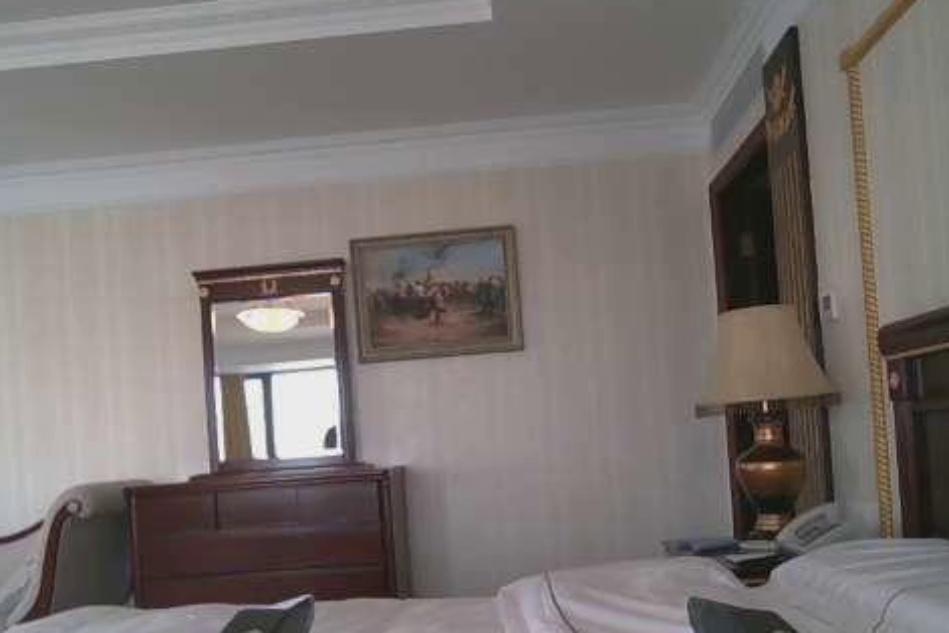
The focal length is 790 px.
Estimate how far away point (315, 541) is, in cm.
330.7
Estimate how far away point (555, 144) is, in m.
3.75
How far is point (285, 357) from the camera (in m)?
3.77
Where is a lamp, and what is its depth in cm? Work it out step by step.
Pixel: (764, 365)
Edges: (730, 311), (802, 485)
Size in the image = √((802 − 730)² + (485 − 311)²) = 188 px
Real size ≈ 57.0 cm
Distance = focal length × real size / size in the image = 790 × 57.0 / 188 = 239.5 cm
